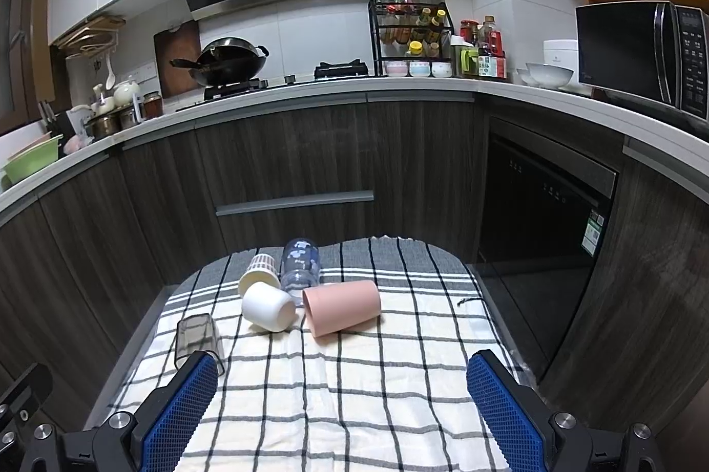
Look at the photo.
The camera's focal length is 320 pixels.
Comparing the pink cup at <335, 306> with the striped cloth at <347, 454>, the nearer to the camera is the striped cloth.
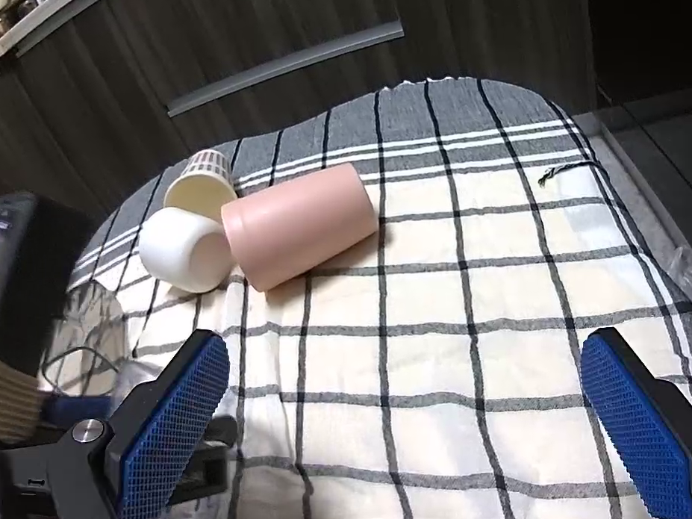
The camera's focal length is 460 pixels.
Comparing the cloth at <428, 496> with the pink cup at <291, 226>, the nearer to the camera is the cloth.
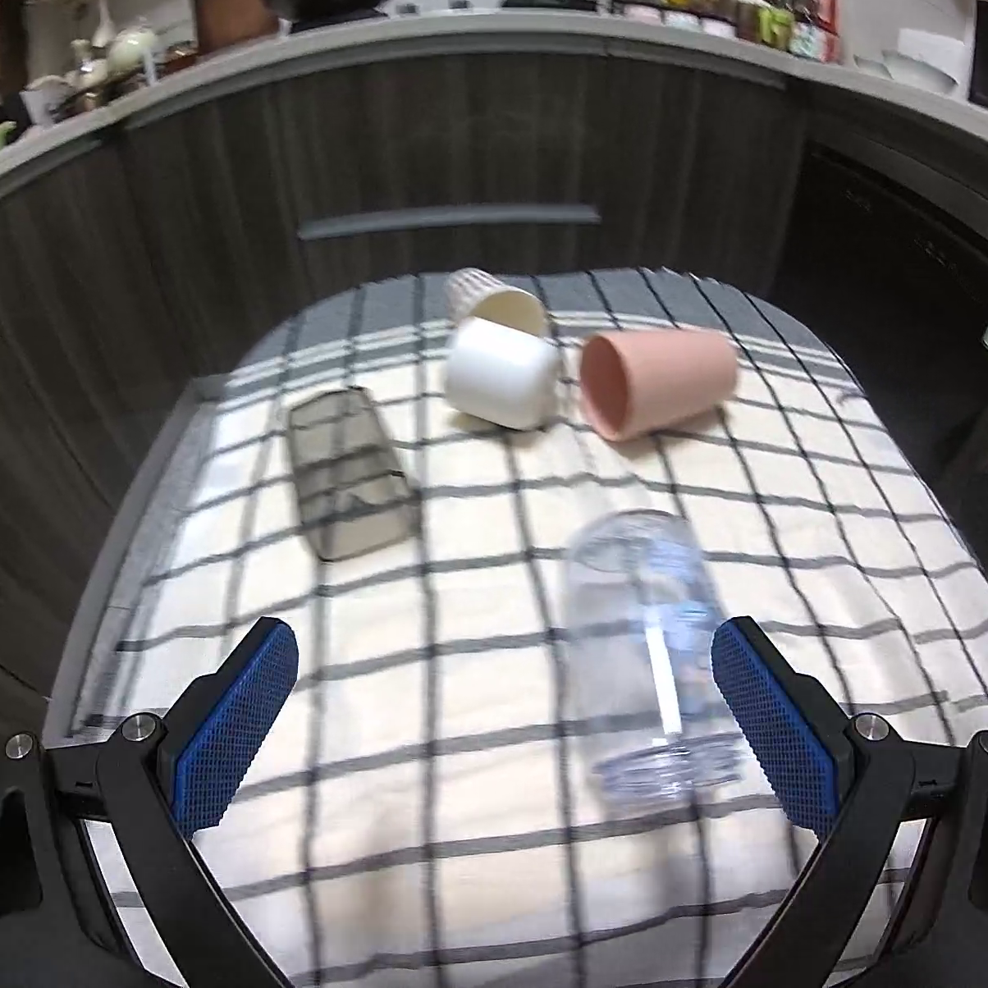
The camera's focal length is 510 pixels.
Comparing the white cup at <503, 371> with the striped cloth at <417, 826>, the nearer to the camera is the striped cloth.
